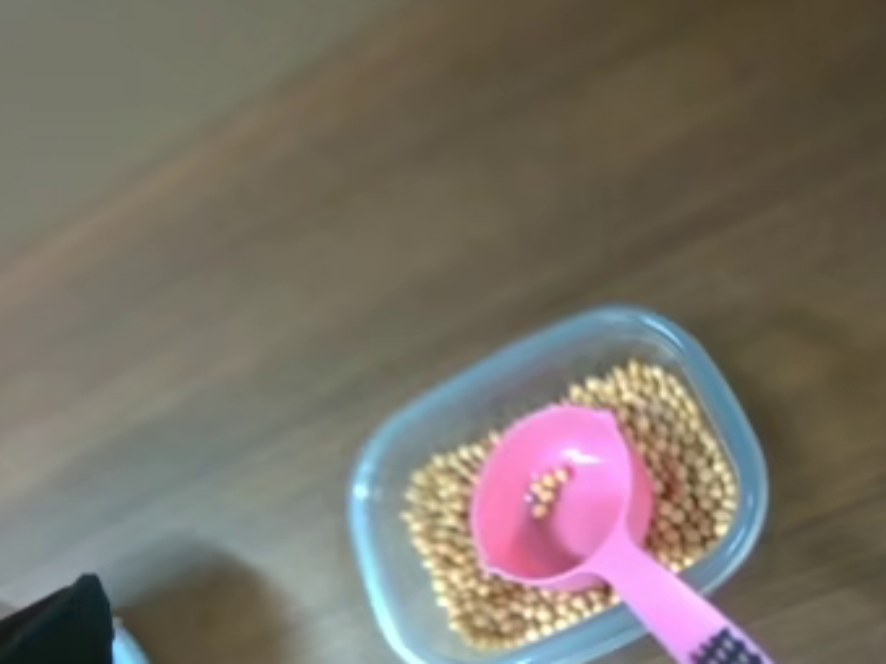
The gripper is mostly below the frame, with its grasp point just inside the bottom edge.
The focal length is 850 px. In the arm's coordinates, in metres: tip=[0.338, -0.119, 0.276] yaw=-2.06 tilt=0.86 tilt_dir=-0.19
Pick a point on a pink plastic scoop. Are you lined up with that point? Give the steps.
Pink plastic scoop: at (521, 534)
Spot straight below the gripper: (725, 655)
Gap right in the picture ≈ -0.087 m
Gap up in the picture ≈ 0.049 m
Picture right, in the arm's axes = (cos(yaw), sin(yaw)) = (cos(-2.06), sin(-2.06)) = (-0.470, -0.883)
Picture up, in the arm's axes = (-sin(yaw), cos(yaw)) = (0.883, -0.470)
Move = gap right × picture right + gap up × picture up = -0.087 × (-0.470, -0.883) + 0.049 × (0.883, -0.470) = (0.084, 0.054) m
Target = tip + move = (0.338, -0.119) + (0.084, 0.054) = (0.422, -0.065) m
Distance to move = √(0.084² + 0.054²) = 0.100 m
Lined up (within 0.02 m)? 0.100 ≥ 0.02, so no
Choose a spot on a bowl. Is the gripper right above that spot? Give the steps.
Bowl: at (516, 380)
Spot straight below the gripper: (725, 655)
Gap right in the picture ≈ -0.082 m
Gap up in the picture ≈ 0.108 m
Picture right, in the arm's axes = (cos(yaw), sin(yaw)) = (cos(-2.06), sin(-2.06)) = (-0.470, -0.883)
Picture up, in the arm's axes = (-sin(yaw), cos(yaw)) = (0.883, -0.470)
Move = gap right × picture right + gap up × picture up = -0.082 × (-0.470, -0.883) + 0.108 × (0.883, -0.470) = (0.134, 0.022) m
Target = tip + move = (0.338, -0.119) + (0.134, 0.022) = (0.472, -0.097) m
Distance to move = √(0.134² + 0.022²) = 0.136 m
Lined up (within 0.02 m)? 0.136 ≥ 0.02, so no
